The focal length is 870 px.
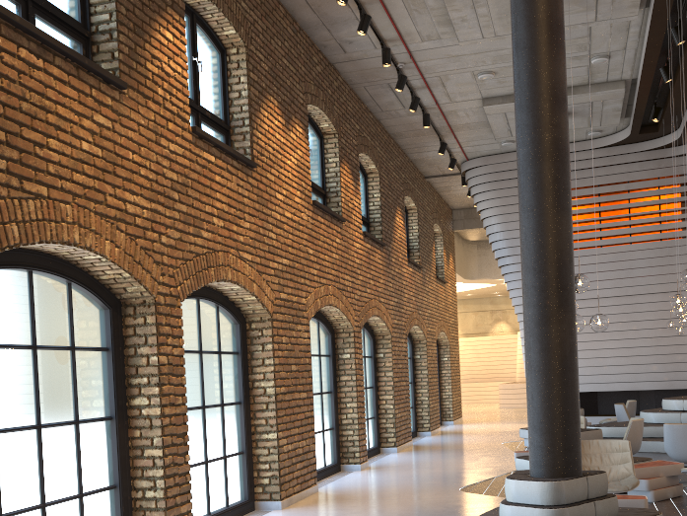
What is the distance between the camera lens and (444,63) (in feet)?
45.3

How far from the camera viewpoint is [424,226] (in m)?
20.8

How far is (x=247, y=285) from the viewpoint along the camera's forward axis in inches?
367

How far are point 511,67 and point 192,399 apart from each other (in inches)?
320

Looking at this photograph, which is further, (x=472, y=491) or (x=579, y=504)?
(x=472, y=491)

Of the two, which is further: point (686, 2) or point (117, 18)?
point (686, 2)

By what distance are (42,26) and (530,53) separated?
11.6 feet

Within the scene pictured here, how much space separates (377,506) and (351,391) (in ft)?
13.1

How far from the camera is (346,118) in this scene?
14183mm

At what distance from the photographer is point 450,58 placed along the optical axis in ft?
44.7

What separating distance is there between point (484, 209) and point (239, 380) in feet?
36.9

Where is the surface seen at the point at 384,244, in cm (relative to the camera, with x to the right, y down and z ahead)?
(75, -23, 1609)

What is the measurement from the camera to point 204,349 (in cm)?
899

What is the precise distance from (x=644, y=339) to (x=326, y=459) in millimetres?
8355

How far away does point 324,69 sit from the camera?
43.1 ft

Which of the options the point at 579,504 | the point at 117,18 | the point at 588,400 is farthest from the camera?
the point at 588,400

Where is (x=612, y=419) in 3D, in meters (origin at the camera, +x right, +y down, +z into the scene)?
(5.29, 3.16, 16.86)

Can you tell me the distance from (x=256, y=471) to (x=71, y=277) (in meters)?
4.07

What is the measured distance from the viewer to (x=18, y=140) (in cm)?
567

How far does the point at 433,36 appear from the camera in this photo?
1274cm

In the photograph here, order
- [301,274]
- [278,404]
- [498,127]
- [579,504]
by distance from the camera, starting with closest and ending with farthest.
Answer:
[579,504], [278,404], [301,274], [498,127]

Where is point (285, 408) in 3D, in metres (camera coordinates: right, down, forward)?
(-0.69, 1.78, 10.19)

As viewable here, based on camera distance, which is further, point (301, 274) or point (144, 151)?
point (301, 274)
